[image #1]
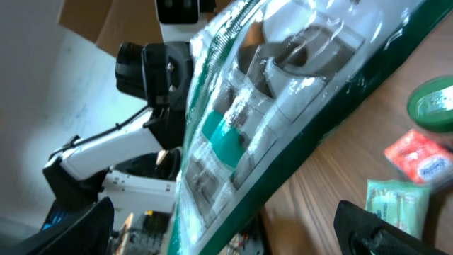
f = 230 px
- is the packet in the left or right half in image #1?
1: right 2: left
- 1: right
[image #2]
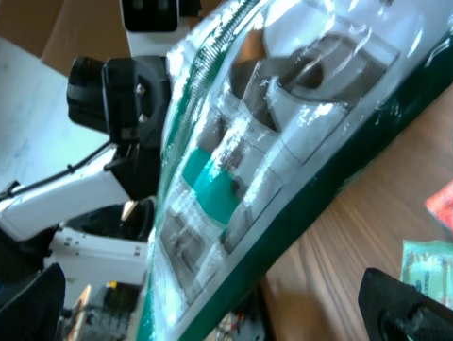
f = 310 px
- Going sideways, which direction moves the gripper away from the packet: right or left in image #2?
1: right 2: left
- 2: left
